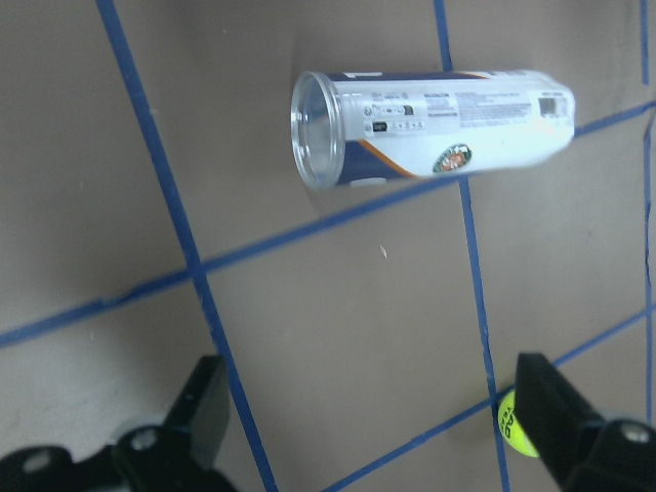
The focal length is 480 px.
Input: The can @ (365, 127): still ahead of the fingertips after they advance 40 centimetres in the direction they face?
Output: No.
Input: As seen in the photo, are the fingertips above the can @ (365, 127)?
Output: No.
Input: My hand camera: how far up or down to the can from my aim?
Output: 8.1 centimetres up.
